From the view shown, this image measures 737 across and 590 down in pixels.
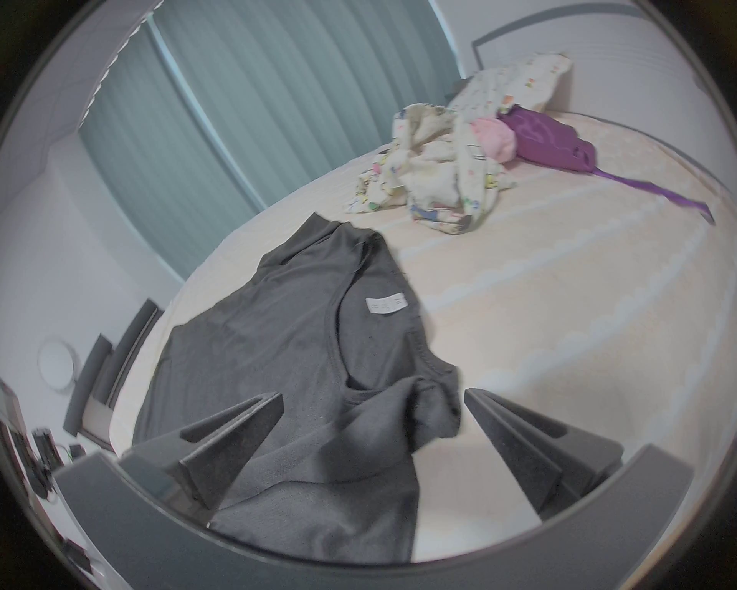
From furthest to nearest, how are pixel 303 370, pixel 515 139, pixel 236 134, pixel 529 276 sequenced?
pixel 236 134 → pixel 515 139 → pixel 303 370 → pixel 529 276

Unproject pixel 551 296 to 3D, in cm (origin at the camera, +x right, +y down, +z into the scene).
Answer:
(13.3, 0.1, 11.3)

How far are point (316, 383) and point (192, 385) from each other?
0.236 m

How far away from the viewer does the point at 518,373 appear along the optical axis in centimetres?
9.6

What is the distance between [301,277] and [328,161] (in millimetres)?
1408

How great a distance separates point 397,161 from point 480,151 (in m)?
0.101

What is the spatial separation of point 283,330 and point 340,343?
0.262 ft

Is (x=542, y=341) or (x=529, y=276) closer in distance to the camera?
(x=542, y=341)

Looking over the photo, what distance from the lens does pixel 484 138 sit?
225 mm

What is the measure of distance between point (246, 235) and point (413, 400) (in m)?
0.964

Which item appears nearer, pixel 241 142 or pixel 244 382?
pixel 244 382

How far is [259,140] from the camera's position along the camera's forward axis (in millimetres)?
1102

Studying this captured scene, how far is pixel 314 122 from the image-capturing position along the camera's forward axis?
107.7cm

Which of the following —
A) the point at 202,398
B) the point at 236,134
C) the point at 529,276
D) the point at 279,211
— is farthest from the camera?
the point at 236,134

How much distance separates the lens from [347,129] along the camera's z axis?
1131mm

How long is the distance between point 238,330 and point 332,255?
0.561 ft

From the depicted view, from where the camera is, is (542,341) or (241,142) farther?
(241,142)

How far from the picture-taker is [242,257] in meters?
0.541

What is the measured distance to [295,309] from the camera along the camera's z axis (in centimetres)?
22.3

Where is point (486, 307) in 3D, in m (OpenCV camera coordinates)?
(0.087, 0.009, 0.134)

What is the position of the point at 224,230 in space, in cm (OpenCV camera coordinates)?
(-134.1, -60.5, 156.2)

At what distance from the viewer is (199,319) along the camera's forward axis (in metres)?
0.356

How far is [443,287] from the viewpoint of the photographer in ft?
0.536
